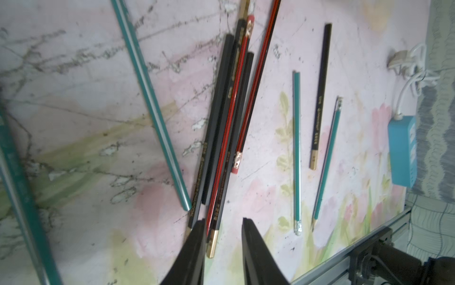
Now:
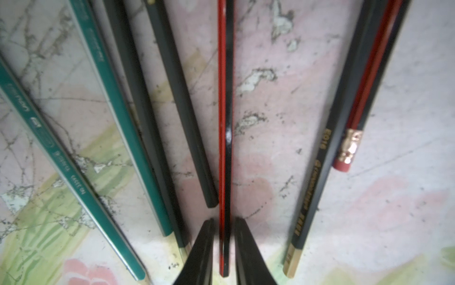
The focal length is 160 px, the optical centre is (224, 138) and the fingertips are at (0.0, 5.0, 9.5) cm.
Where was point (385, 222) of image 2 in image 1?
[257, 206]
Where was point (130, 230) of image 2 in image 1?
[67, 249]
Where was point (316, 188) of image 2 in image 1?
[224, 185]
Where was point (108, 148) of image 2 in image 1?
[78, 155]
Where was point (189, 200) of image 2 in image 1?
[145, 203]
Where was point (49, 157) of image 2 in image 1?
[4, 158]
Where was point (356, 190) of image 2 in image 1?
[244, 187]
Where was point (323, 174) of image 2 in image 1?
[227, 176]
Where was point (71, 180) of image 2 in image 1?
[18, 186]
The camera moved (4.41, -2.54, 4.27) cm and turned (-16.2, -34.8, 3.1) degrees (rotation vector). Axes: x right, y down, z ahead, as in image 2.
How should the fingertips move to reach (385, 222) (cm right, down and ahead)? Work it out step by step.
Same point in image 1: (257, 206)
Lens distortion: small
Without the rotation = (257, 206) rotated by (16.2, 34.8, -3.1) degrees = (386, 166)
Parallax in y = 166 − 222 = -56 px
Pixels from centre = 166 − 138 = 28 px
Depth = (focal length × move down − pixels from centre × move ahead) / parallax = (160 × (-2.54) − 28 × 4.27) / (-56) = (-406.4 − 119.56) / (-56) = -525.96 / (-56) = 9.4 cm
Right of the camera ≈ 9.5 cm
Down from the camera ≈ 4.6 cm
From the fingertips = (right, down, depth) − fingertips = (9.5, 4.6, 9.4) − (0.0, 5.0, 9.5) = (9.5, -0.4, -0.1) cm
Between the fingers? no
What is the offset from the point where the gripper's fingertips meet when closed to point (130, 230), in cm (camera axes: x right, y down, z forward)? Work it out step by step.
Same point in image 1: (67, 249)
Lens distortion: small
Without the rotation = (67, 249) rotated by (16.2, 34.8, -3.1) degrees = (207, 176)
Parallax in x = 207 − 130 = 77 px
Pixels from centre = 207 − 224 = -17 px
Depth = (focal length × move right − pixels from centre × move ahead) / parallax = (160 × 4.41 − (-17) × 4.27) / 77 = (705.6 − (-72.59)) / 77 = 778.19 / 77 = 10.1 cm
Right of the camera ≈ -5.9 cm
Down from the camera ≈ 5.4 cm
From the fingertips = (right, down, depth) − fingertips = (-5.9, 5.4, 10.1) − (0.0, 5.0, 9.5) = (-5.9, 0.4, 0.6) cm
Between the fingers? no
